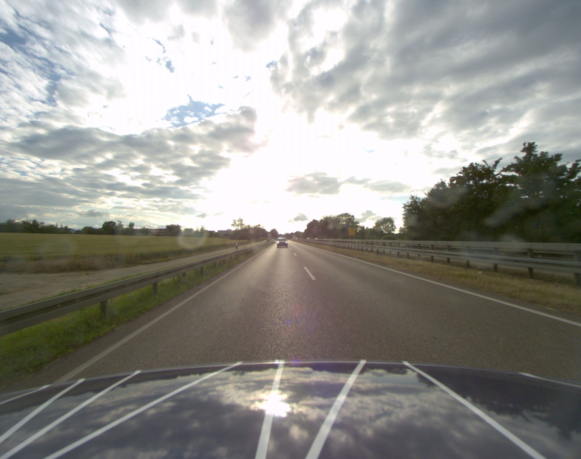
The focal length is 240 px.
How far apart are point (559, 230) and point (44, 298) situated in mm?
31825

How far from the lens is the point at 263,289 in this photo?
7726 millimetres

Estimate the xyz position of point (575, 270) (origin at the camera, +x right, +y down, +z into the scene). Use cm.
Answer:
(772, 113, 677)

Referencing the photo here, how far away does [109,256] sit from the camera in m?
19.3

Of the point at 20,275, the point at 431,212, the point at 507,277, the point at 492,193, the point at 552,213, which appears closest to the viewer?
the point at 507,277

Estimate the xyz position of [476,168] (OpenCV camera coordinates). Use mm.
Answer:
(19537, -6287, 26387)

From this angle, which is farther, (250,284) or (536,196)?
(536,196)

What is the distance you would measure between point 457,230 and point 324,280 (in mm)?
27404

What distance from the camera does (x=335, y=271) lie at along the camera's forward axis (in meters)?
11.3

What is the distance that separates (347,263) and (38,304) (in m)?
14.0

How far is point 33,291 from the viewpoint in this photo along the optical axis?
35.7 ft

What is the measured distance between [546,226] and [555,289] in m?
18.1

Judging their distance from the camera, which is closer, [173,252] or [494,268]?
[494,268]

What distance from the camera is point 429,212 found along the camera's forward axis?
107 ft

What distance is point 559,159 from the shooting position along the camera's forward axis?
20.4 metres

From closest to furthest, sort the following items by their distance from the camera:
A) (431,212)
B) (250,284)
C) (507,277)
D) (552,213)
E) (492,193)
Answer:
(250,284) < (507,277) < (552,213) < (492,193) < (431,212)

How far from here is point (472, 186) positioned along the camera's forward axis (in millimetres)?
26057

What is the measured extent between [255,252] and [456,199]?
74.6 feet

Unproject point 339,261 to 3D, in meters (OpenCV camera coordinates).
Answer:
(3.07, 2.10, 15.46)

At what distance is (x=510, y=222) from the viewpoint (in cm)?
2313

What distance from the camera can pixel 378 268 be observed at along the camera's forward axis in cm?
1181

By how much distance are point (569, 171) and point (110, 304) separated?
28.2 metres

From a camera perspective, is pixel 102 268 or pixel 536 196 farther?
pixel 536 196
